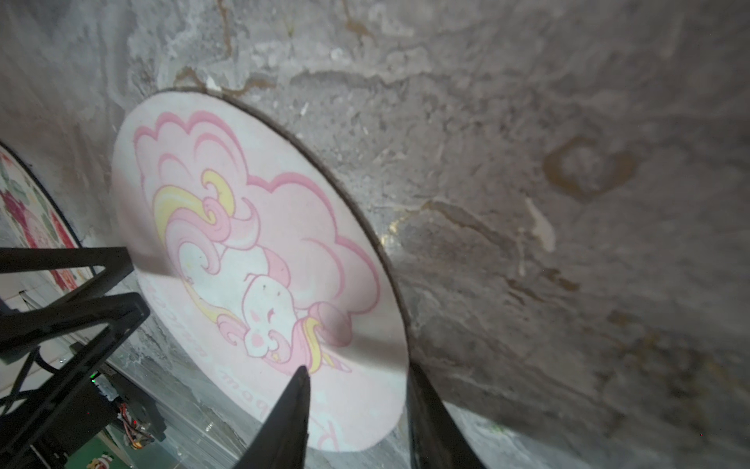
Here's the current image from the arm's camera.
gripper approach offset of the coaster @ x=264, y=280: 3 cm.
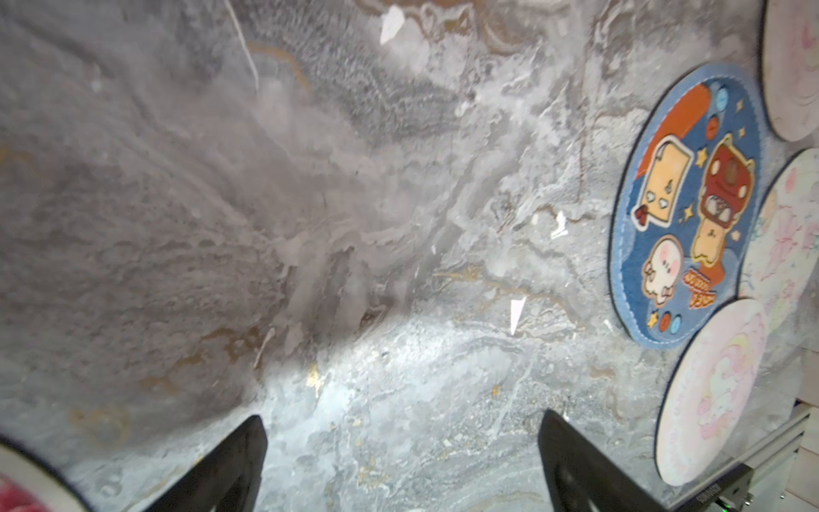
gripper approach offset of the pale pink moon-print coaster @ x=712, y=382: 12 cm.
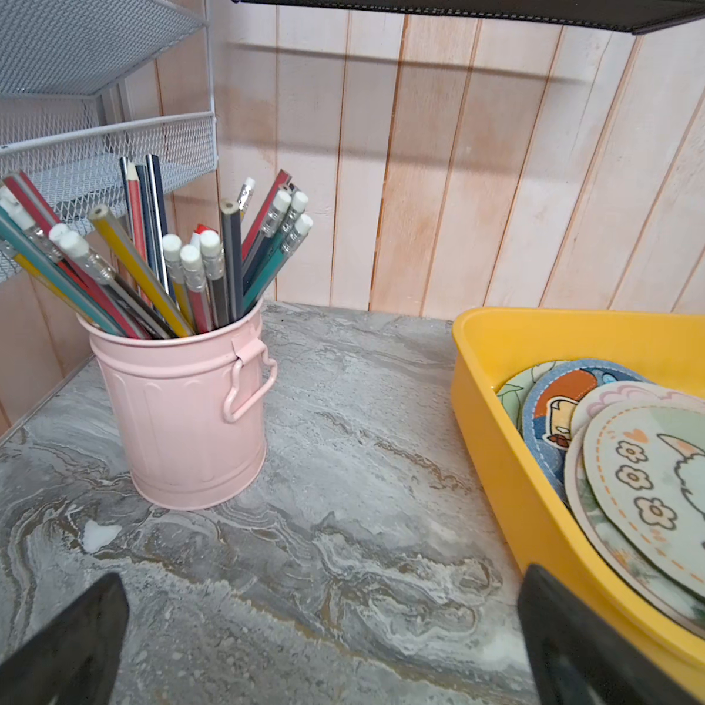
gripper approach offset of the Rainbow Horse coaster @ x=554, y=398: 20 cm.
